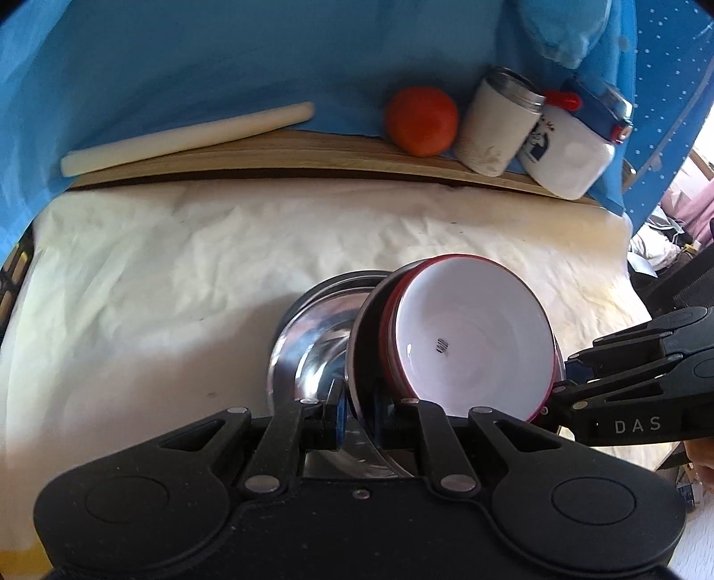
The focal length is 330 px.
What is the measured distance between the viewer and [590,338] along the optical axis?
315 mm

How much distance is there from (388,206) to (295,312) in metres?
0.178

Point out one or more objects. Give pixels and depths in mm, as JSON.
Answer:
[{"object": "white rolling pin", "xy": [187, 135], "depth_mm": 222}, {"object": "dark steel plate", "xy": [364, 357], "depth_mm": 140}, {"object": "white jar", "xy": [569, 147], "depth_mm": 282}, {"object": "cream canister", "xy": [496, 122], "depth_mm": 262}, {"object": "wooden ledge", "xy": [267, 154], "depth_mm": 257}]

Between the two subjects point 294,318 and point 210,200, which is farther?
point 210,200

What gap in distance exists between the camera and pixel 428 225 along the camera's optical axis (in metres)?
0.344

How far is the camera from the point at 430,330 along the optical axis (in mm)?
164

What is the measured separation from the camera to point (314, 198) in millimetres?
317

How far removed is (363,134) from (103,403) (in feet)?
1.039

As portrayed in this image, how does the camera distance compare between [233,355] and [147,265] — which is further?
[147,265]

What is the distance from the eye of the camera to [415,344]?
15.7 centimetres

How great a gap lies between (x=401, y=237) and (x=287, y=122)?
0.158 metres

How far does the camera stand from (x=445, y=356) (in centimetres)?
16.4

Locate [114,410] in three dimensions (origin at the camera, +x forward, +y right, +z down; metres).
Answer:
(0.166, -0.159, 0.066)

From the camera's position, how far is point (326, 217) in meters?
0.314

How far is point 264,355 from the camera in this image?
0.226 meters

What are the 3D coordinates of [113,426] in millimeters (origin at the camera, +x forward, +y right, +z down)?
(160, -157, 75)

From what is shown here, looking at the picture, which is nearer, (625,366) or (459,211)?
(625,366)

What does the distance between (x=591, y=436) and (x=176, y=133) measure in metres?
0.332
